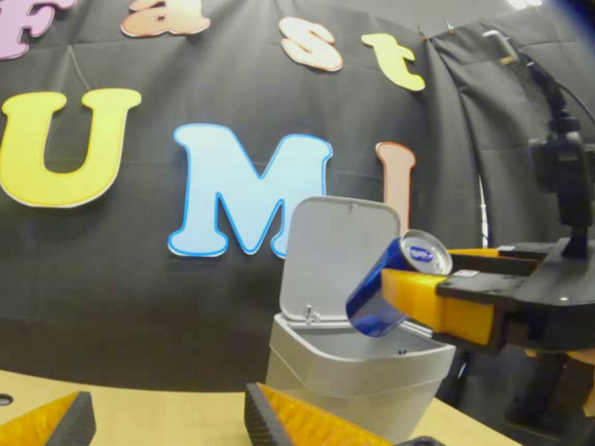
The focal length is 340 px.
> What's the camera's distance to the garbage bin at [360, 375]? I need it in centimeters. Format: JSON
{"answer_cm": 32.2}
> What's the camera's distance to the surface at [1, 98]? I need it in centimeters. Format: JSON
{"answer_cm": 50.0}
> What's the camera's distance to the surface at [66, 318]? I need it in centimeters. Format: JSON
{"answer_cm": 53.1}
